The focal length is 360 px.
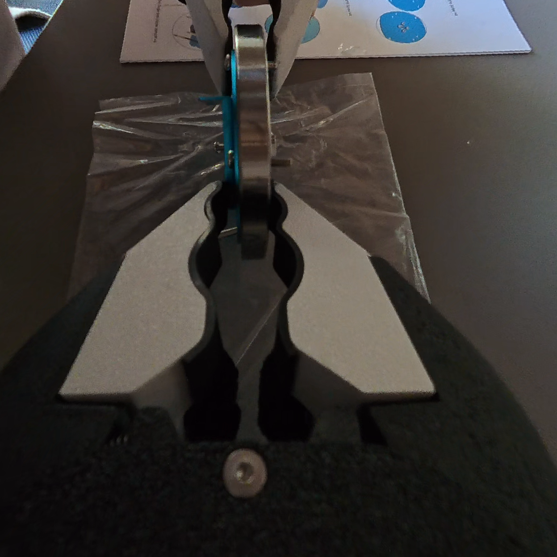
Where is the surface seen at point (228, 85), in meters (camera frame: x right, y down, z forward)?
(-0.022, -0.087, 0.147)

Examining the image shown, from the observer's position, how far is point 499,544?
51mm

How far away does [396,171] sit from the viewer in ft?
0.680

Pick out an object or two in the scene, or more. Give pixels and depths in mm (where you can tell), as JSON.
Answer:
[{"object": "bag", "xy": [333, 167], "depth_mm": 205}, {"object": "ring assembly", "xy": [252, 140]}]

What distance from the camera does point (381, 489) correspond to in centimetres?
5.4

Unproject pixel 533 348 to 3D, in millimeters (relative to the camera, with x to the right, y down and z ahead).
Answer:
(116, 28, 181)

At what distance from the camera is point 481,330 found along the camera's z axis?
182 mm

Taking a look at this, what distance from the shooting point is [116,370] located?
0.226ft

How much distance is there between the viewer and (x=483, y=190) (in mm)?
207

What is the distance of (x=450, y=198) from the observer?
20.4cm

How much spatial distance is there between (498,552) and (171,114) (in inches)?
9.02

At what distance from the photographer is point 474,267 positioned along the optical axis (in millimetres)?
192

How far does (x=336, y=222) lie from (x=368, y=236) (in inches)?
0.72

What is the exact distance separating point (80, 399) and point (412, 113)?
23.4cm
